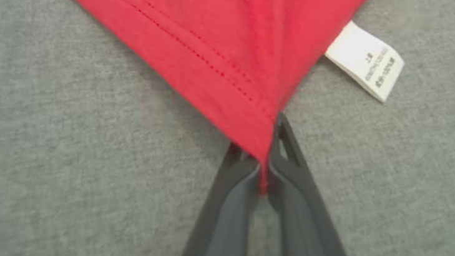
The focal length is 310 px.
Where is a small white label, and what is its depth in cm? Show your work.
Location: (367, 59)
Edges: (337, 37), (395, 81)
Apparent size = √((395 - 337)² + (81 - 37)²) = 73 px
Physical size ≈ 3.1 cm
Depth = focal length · physical size / apparent size = 310 · 3.1 / 73 = 13.2 cm
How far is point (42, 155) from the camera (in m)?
0.09
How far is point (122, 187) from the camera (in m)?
0.09
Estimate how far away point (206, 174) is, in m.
0.10
